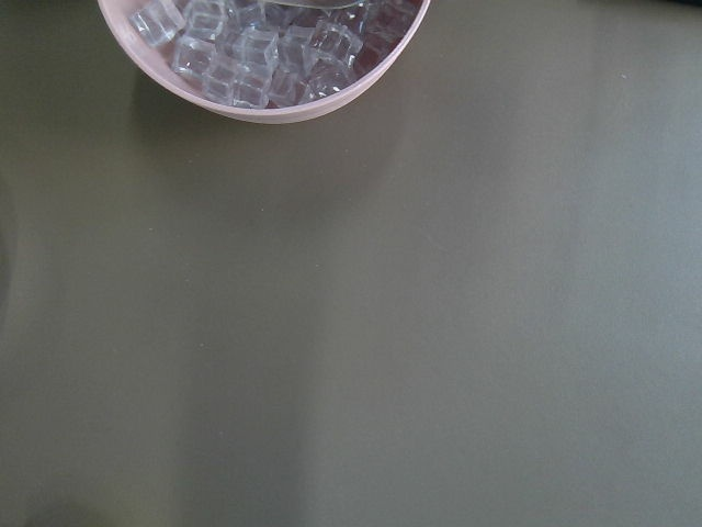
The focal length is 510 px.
(1) Which one is more in the foreground, the surface at [161, 22] or the surface at [442, 257]? Answer in a sentence.
Solution: When the surface at [161, 22] and the surface at [442, 257] are compared by distance to the camera, the closer is the surface at [161, 22].
(2) How far away from the viewer does the surface at [514, 57] sit? (Unit: inches) Answer in a sentence.
Solution: From the look of it, the surface at [514, 57] is 15 inches from the camera.
(3) how far away is the surface at [524, 91] from the camera in this shot
(Unit: inches) Answer in a sentence.
Solution: The z-distance from the camera to the surface at [524, 91] is 15 inches.
(4) How far does the surface at [478, 459] lie from the point of view of this shot? (Unit: inches) Answer in a sentence.
Solution: From the lens, the surface at [478, 459] is about 14 inches away.
